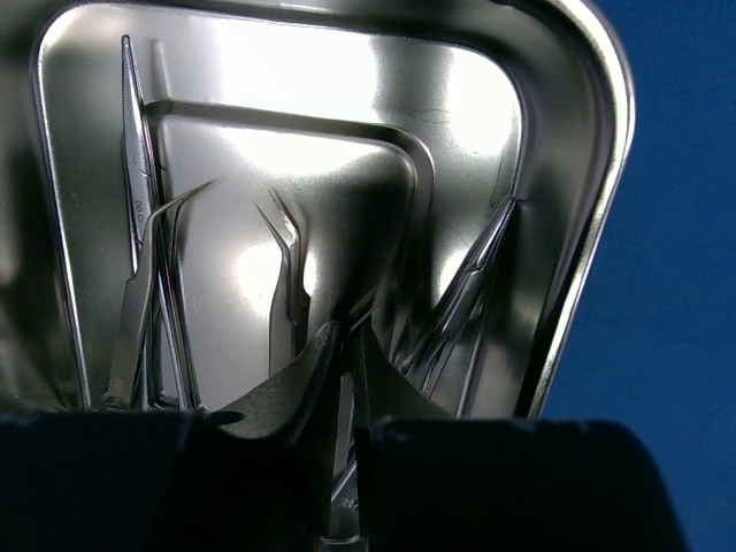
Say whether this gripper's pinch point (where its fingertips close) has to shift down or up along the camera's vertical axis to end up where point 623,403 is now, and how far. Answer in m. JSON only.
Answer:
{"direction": "down", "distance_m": 0.026}

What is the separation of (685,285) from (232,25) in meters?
0.154

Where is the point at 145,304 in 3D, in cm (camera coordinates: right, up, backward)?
(-7.5, -0.8, -15.3)

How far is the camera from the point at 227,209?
5.52 inches

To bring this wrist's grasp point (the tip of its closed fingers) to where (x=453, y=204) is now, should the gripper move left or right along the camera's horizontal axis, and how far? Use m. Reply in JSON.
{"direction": "right", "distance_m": 0.031}

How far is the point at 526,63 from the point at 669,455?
0.148 meters

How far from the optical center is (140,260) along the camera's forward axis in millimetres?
147

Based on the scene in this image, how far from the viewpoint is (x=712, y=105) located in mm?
120

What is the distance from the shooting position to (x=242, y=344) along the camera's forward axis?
159mm

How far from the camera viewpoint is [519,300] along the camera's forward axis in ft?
0.417

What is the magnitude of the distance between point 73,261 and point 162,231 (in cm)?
3.6

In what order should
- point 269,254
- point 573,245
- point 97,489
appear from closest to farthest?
point 97,489 → point 573,245 → point 269,254

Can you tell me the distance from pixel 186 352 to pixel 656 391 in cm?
16.5

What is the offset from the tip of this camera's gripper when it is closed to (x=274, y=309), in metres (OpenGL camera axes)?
(-0.026, 0.007, -0.003)

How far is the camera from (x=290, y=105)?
0.417ft

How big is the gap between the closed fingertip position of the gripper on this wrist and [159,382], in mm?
77

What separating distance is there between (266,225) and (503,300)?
7.6cm

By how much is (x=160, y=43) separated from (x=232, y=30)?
21 mm

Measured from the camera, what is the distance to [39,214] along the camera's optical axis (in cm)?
14.3

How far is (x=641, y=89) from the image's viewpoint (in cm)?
12.0

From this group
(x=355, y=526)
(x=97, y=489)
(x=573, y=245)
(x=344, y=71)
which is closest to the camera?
(x=97, y=489)

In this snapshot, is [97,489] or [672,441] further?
[672,441]

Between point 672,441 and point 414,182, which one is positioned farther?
point 672,441

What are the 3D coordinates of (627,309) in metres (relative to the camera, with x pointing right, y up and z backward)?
(0.084, -0.009, -0.144)

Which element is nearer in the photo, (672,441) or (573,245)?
(573,245)

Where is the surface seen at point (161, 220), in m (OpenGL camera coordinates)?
(-0.065, 0.019, -0.142)

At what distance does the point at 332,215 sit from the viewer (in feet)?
0.454
